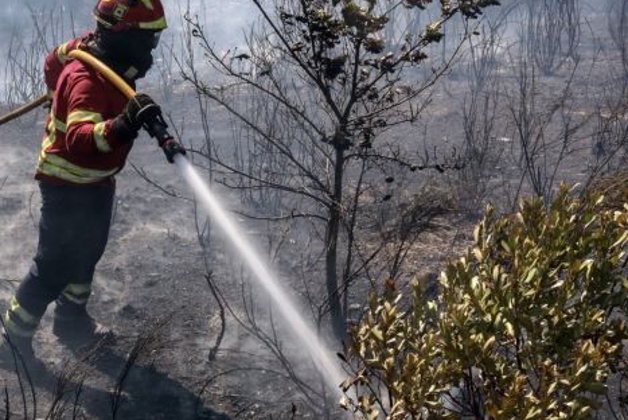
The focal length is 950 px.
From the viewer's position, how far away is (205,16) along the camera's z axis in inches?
515

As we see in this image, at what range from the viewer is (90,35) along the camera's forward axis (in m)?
4.45

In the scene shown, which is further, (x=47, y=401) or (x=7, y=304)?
(x=7, y=304)

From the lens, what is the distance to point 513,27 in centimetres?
1200

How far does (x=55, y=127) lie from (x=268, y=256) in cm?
187

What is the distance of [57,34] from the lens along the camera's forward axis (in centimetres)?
1293

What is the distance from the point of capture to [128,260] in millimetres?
5786

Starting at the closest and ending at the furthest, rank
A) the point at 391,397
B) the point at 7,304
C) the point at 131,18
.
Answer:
the point at 391,397
the point at 131,18
the point at 7,304

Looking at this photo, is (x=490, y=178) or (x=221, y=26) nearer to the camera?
(x=490, y=178)

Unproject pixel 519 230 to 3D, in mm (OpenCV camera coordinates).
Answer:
(490, 48, 2400)

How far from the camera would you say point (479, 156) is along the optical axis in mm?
6436

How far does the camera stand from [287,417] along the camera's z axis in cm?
427

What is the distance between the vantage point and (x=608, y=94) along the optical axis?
8.42m

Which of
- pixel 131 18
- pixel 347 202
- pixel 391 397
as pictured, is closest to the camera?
pixel 391 397

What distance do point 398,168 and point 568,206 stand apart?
4855mm

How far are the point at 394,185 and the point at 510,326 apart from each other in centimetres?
469

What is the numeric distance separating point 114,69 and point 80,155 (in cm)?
44

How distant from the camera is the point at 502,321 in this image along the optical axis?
7.07 ft

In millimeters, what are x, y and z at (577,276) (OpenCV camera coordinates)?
(598, 151, 2307)

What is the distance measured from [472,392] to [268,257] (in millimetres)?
3661

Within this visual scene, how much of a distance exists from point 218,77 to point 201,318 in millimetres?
5703

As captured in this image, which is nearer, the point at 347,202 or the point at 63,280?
the point at 63,280

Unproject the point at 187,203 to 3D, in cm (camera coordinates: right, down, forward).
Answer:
(-89, -4, 663)
